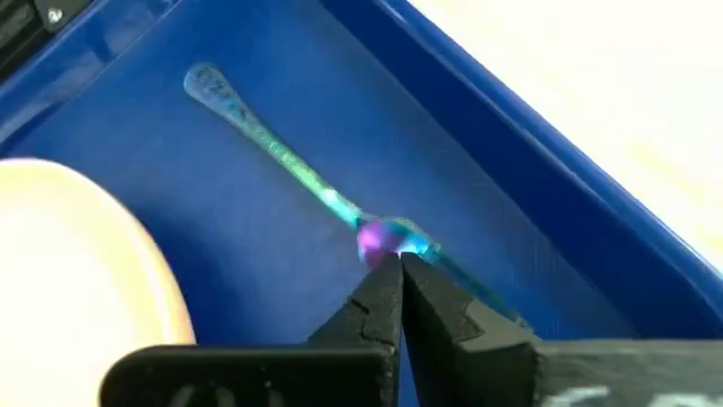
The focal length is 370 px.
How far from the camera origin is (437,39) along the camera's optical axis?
14.2 cm

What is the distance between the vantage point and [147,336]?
157 mm

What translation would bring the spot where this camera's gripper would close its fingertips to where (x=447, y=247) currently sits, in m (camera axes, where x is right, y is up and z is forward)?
(0.019, 0.003, 0.028)

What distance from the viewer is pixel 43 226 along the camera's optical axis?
0.583ft

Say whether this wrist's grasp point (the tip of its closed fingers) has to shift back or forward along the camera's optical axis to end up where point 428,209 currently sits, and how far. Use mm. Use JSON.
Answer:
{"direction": "forward", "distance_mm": 34}

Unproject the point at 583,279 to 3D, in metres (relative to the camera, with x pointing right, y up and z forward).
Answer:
(0.071, -0.025, 0.121)

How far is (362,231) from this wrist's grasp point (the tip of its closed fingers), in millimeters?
43

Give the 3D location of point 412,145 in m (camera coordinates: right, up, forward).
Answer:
(0.018, 0.025, 0.153)

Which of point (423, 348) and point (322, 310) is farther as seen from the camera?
point (322, 310)

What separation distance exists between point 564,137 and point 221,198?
146 mm

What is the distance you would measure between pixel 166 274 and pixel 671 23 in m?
0.209

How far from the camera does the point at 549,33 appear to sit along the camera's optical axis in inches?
5.93

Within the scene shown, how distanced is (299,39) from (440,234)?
0.123 m

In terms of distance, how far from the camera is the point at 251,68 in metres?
0.190

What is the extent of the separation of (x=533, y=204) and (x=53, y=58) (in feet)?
0.919

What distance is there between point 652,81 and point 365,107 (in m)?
0.110

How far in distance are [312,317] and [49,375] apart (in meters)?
0.136

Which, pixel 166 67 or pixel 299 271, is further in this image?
pixel 166 67

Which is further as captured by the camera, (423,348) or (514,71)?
(514,71)

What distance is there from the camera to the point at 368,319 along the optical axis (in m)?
0.066

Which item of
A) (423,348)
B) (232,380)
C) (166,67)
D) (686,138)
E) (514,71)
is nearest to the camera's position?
(232,380)

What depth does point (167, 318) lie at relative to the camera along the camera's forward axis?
124 mm

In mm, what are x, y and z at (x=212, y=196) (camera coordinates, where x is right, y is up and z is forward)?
(-75, 4, 176)

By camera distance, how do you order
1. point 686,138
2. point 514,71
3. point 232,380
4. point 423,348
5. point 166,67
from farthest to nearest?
point 166,67 > point 514,71 > point 686,138 > point 423,348 > point 232,380

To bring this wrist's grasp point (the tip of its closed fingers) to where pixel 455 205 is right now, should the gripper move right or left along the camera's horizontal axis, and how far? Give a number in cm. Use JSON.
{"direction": "right", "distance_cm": 2.2}

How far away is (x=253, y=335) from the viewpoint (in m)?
0.151

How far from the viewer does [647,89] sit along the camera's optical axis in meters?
0.133
